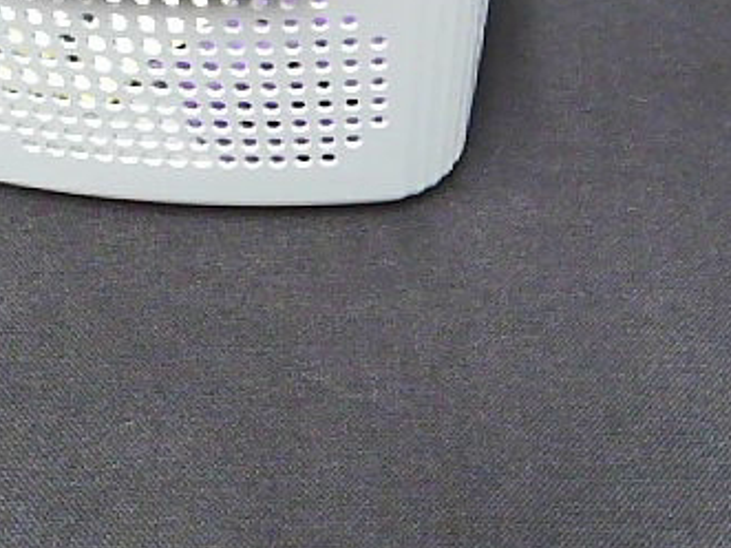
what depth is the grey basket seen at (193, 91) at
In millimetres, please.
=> Maybe 396 mm.
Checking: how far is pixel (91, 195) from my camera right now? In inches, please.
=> That's 18.0 in.
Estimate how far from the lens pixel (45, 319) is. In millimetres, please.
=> Looks like 424 mm.
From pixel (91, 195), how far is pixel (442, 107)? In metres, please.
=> 0.155 m
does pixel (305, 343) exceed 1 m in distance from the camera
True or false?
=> False.
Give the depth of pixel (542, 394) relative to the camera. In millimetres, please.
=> I'd say 398 mm.
